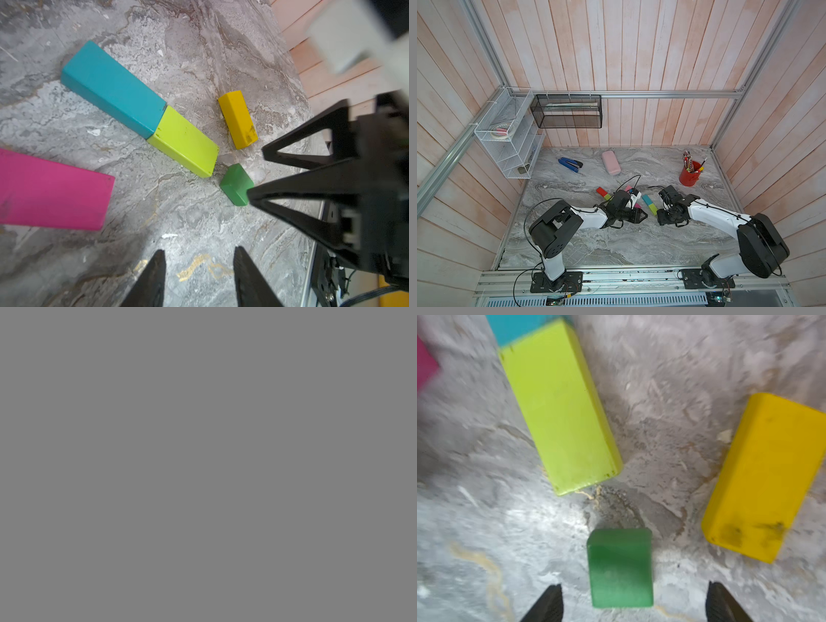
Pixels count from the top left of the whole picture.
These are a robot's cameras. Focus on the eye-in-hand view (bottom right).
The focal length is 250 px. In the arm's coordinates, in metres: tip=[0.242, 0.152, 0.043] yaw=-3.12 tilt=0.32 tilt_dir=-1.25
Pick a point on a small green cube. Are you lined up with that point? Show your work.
Small green cube: pixel (621, 569)
Going straight down, the gripper lands at: (642, 576)
Gap right in the picture ≈ -0.010 m
Gap up in the picture ≈ 0.003 m
Picture right, in the arm's axes = (cos(yaw), sin(yaw)) = (cos(-3.12), sin(-3.12)) = (-1.000, -0.022)
Picture up, in the arm's axes = (-sin(yaw), cos(yaw)) = (0.022, -1.000)
Move = gap right · picture right + gap up · picture up = -0.010 · (-1.000, -0.022) + 0.003 · (0.022, -1.000) = (0.010, -0.003) m
Target = tip + move = (0.242, 0.152) + (0.010, -0.003) = (0.252, 0.149) m
Distance to move = √(0.010² + (-0.003)²) = 0.010 m
Lined up (within 0.02 m)? 0.010 < 0.02, so yes
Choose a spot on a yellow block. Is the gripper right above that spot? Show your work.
Yellow block: pixel (769, 474)
Going straight down, the gripper lands at: (642, 576)
Gap right in the picture ≈ 0.050 m
Gap up in the picture ≈ 0.044 m
Picture right, in the arm's axes = (cos(yaw), sin(yaw)) = (cos(-3.12), sin(-3.12)) = (-1.000, -0.022)
Picture up, in the arm's axes = (-sin(yaw), cos(yaw)) = (0.022, -1.000)
Move = gap right · picture right + gap up · picture up = 0.050 · (-1.000, -0.022) + 0.044 · (0.022, -1.000) = (-0.049, -0.045) m
Target = tip + move = (0.242, 0.152) + (-0.049, -0.045) = (0.193, 0.107) m
Distance to move = √((-0.049)² + (-0.045)²) = 0.067 m
Lined up (within 0.02 m)? 0.067 ≥ 0.02, so no
